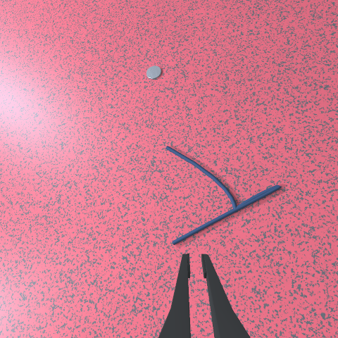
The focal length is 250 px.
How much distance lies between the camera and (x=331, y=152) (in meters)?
0.26

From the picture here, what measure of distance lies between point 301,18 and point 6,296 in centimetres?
49.2

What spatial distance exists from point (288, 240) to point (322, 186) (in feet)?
0.21

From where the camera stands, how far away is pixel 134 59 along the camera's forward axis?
365mm

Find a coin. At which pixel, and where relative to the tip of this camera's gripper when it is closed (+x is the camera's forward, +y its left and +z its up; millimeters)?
(154,72), offset (189, 37, 187)

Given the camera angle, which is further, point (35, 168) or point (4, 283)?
point (35, 168)

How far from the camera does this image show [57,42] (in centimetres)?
41.5

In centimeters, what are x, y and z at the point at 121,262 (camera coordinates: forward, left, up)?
(27.4, 5.1, -10.0)

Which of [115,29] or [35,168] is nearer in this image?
[35,168]

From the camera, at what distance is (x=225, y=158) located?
0.28 m

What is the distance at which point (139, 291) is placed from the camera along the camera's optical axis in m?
0.26

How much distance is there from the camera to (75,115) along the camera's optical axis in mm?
356

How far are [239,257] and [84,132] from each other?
0.811 ft

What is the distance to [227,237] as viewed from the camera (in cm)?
25.6

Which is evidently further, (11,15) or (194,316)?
(11,15)

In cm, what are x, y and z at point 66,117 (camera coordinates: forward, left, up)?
(35.8, 14.4, 7.1)

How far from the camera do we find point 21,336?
273 millimetres

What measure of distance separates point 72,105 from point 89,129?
53mm
